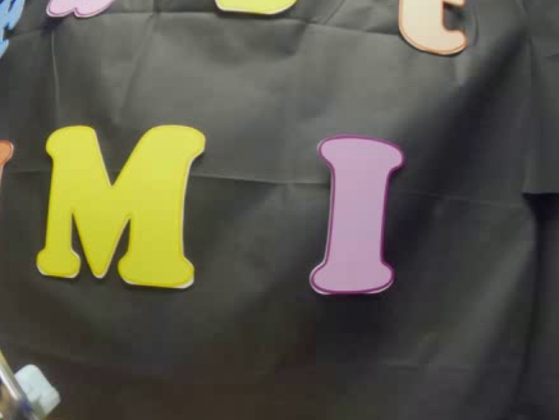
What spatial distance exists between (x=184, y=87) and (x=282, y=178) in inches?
10.90

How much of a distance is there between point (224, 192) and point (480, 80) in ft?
2.029

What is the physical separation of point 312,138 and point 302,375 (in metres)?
0.501

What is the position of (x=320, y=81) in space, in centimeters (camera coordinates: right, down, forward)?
(7.0, -29.0, 78.6)

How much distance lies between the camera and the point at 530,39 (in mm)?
888

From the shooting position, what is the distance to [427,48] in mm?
825

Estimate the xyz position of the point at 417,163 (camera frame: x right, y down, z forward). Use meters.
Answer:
(0.265, -0.111, 0.785)

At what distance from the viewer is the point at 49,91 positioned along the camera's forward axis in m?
0.727

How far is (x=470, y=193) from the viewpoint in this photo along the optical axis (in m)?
0.817

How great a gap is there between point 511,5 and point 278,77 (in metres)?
0.712

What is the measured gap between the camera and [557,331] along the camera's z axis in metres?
0.715

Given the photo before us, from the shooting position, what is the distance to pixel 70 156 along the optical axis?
716mm

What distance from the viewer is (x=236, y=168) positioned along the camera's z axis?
2.434 feet

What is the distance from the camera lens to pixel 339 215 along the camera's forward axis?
2.452 feet

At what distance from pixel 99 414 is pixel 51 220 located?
42.8cm

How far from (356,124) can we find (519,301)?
0.565 m

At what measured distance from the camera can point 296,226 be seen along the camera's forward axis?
0.737m

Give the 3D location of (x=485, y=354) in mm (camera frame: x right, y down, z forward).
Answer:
(446, 345, 776)
